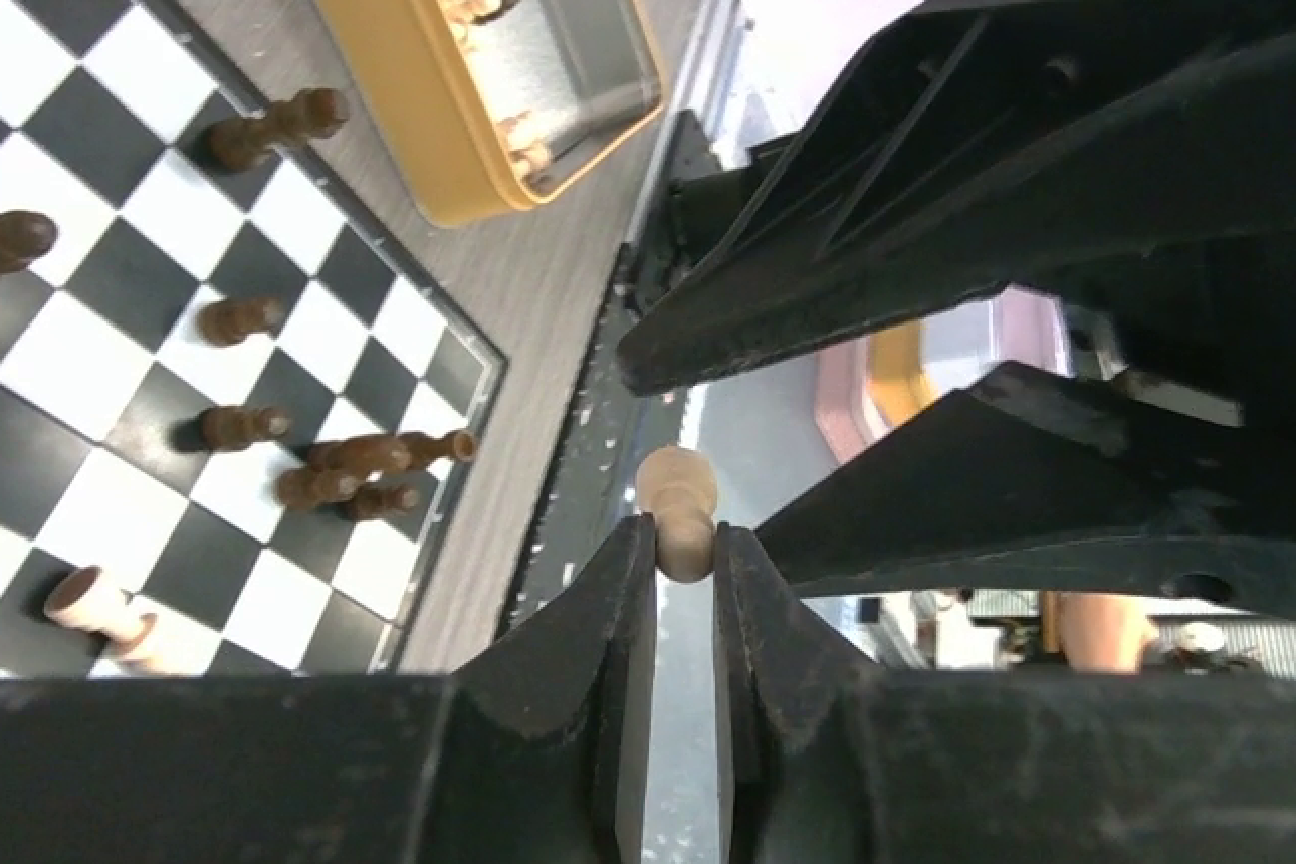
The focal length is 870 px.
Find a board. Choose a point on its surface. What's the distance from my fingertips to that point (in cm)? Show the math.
Where the fingertips would meet: at (674, 535), depth ≈ 14.9 cm
Board: at (39, 85), depth ≈ 24.6 cm
Forward = object depth − fingertip depth = 24.6 − 14.9 = 9.7 cm
Right of the fingertips ≈ -18.4 cm
Down from the fingertips ≈ -11.6 cm
Straight-line distance = √(forward² + right² + down²) = √(9.7² + (-18.4)² + (-11.6)²) = 23.8 cm
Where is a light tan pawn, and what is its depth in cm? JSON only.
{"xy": [672, 481], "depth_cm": 15.8}
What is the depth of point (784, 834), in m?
0.053
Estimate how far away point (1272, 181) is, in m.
0.093
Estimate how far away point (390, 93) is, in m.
0.372
